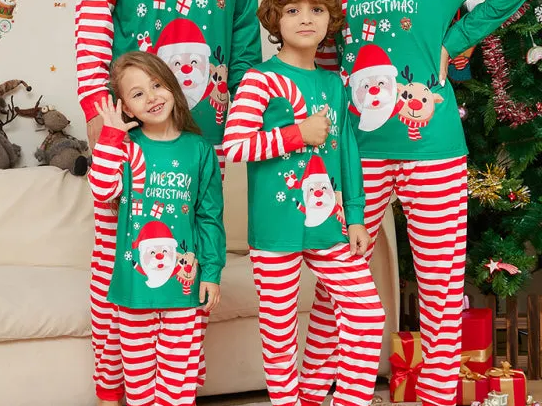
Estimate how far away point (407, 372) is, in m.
2.662
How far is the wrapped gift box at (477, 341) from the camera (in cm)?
270.1
